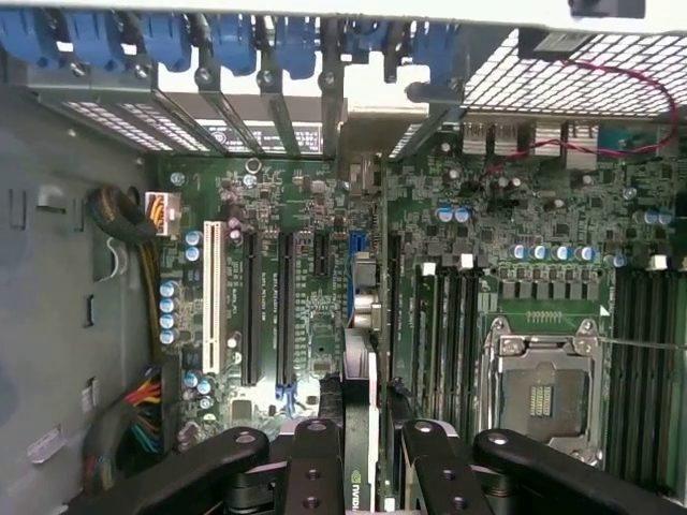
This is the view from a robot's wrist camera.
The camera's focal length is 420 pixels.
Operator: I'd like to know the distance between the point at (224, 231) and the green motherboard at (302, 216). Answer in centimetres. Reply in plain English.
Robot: Measured in 3D, the distance from the point at (224, 231) to the green motherboard at (302, 216) is 4.5 cm.
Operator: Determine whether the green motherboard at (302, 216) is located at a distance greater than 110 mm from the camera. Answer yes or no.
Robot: yes
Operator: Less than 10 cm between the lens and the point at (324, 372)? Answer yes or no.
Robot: no
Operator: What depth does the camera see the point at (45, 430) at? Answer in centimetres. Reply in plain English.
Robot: The camera is separated from the point at (45, 430) by 16.0 cm.
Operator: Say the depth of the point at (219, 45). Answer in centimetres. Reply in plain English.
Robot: From the viewpoint of this photo, the point at (219, 45) is 12.4 cm away.
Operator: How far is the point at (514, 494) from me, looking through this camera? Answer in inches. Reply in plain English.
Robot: The point at (514, 494) is at a depth of 3.7 in.
